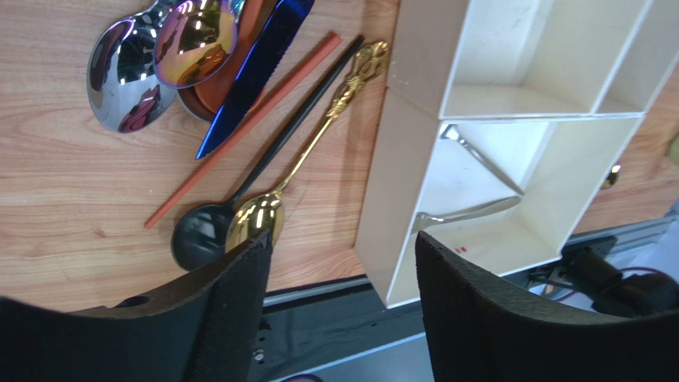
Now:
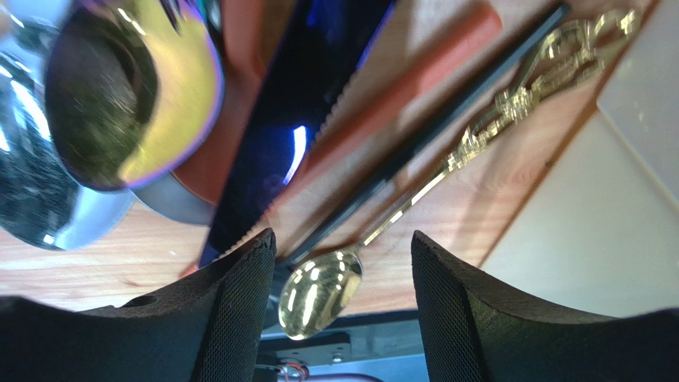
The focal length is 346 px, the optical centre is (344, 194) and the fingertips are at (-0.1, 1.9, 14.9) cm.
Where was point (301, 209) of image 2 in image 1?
[248, 150]
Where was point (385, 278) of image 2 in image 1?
[298, 235]
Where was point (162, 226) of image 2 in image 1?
[153, 159]
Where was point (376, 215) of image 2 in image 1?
[294, 160]
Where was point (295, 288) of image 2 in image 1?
[234, 233]
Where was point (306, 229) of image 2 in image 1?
[248, 170]
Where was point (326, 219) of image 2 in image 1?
[261, 159]
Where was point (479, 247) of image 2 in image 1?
[356, 199]
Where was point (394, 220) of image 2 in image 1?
[303, 167]
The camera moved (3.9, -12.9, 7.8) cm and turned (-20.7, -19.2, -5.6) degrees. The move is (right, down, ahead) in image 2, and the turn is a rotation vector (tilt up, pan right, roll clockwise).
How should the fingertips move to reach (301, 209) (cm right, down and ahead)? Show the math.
Same point in image 1: (248, 150)
Lens distortion: small
Without the rotation = (248, 150) rotated by (20.7, 19.2, 5.6) degrees = (375, 9)
Disparity in y = 9 − 209 = -200 px
Pixels from centre = 9 − 194 = -185 px
Depth = (focal length × move down − pixels from centre × move ahead) / disparity = (346 × (-12.9) − (-185) × 7.8) / (-200) = (-4463.4 − (-1443)) / (-200) = -3020.4 / (-200) = 15.1 cm
Right of the camera = (x − centre x) × depth / focal length = (301 − 344) × 15.1 / 346 = -1.9 cm
Down from the camera = (y − centre y) × depth / focal length = (209 − 194) × 15.1 / 346 = 0.7 cm
Offset = (right, down, depth) − fingertips = (-1.9, 0.7, 15.1) − (-0.1, 1.9, 14.9) = (-1.8, -1.2, 0.2) cm
If I closed now, would that point be between the fingertips? maybe
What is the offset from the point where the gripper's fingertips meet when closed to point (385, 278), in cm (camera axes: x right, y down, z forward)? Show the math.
Same point in image 1: (298, 235)
Lens distortion: small
Without the rotation = (298, 235) rotated by (20.7, 19.2, 5.6) degrees = (419, 108)
Disparity in y = 108 − 278 = -170 px
Pixels from centre = 108 − 194 = -86 px
Depth = (focal length × move down − pixels from centre × move ahead) / disparity = (346 × (-12.9) − (-86) × 7.8) / (-170) = (-4463.4 − (-670.8)) / (-170) = -3792.6 / (-170) = 22.3 cm
Right of the camera = (x − centre x) × depth / focal length = (385 − 344) × 22.3 / 346 = 2.6 cm
Down from the camera = (y − centre y) × depth / focal length = (278 − 194) × 22.3 / 346 = 5.4 cm
Offset = (right, down, depth) − fingertips = (2.6, 5.4, 22.3) − (-0.1, 1.9, 14.9) = (2.7, 3.5, 7.4) cm
If I closed now, would that point be between the fingertips? no
